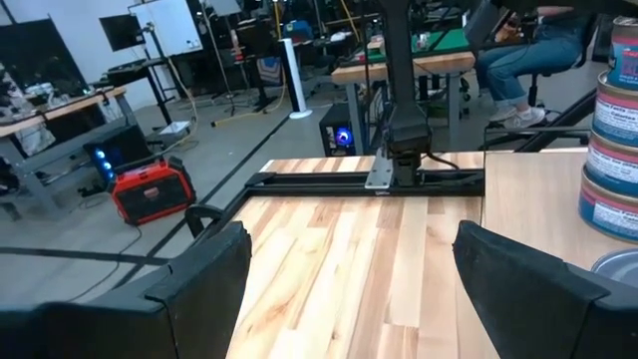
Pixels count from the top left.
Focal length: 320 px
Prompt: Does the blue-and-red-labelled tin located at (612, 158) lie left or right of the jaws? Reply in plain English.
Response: From the hand's current position, the blue-and-red-labelled tin located at (612, 158) is to the right.

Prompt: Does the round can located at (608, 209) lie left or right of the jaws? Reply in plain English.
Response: From the hand's current position, the round can located at (608, 209) is to the right.

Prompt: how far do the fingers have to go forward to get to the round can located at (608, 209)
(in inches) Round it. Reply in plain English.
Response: Looking down the gripper's axis, the fingertips are behind the round can located at (608, 209) by 6 inches.

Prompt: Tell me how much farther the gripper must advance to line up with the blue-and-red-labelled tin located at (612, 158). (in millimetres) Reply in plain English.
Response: The along-axis distance from the fingertips to the blue-and-red-labelled tin located at (612, 158) works out to 147 millimetres.

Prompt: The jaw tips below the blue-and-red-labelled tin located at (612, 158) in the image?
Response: Yes.

